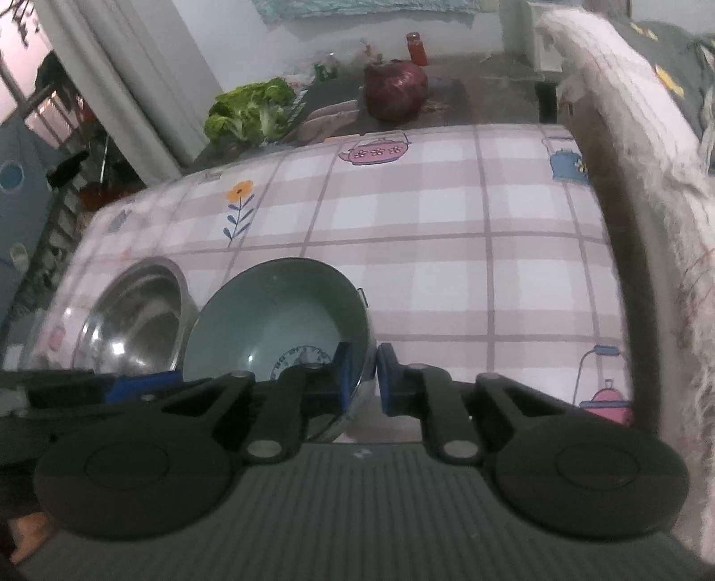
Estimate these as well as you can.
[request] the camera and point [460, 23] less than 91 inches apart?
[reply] Yes
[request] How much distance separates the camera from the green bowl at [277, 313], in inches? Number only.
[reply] 7.2
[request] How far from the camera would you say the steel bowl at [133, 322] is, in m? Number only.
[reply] 0.271
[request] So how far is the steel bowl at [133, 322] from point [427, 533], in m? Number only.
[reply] 0.333
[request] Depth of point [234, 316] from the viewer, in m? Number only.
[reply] 0.177
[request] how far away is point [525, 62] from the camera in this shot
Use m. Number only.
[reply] 1.315
